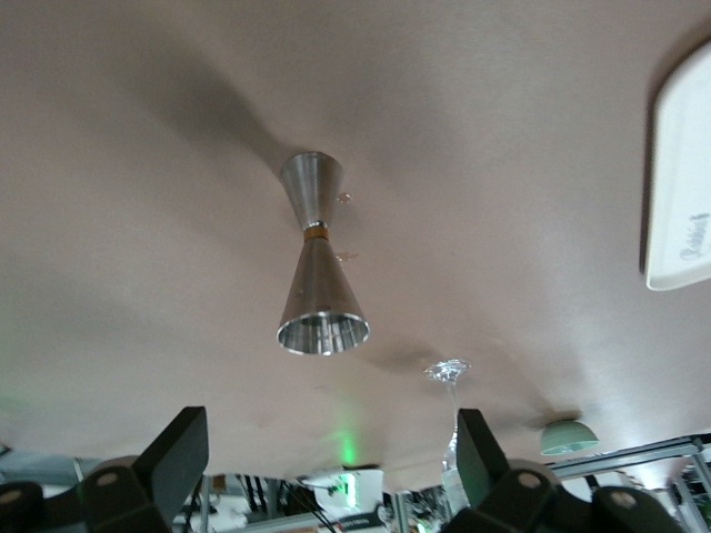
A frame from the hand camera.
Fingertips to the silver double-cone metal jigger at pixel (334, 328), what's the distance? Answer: Around 73mm to the silver double-cone metal jigger.
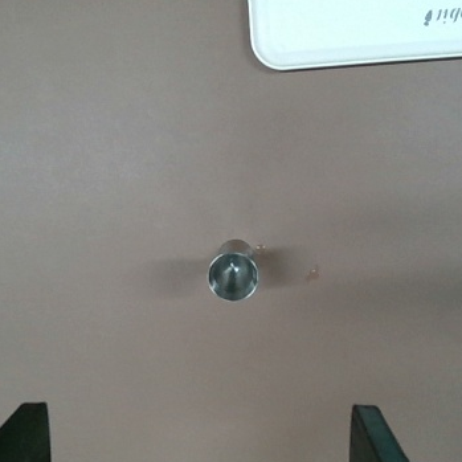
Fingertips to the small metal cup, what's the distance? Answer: Around 321mm to the small metal cup.
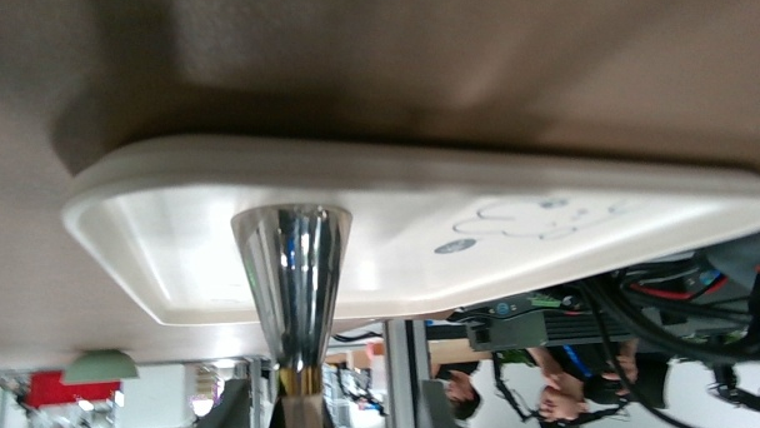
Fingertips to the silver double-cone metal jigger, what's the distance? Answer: Around 64mm to the silver double-cone metal jigger.
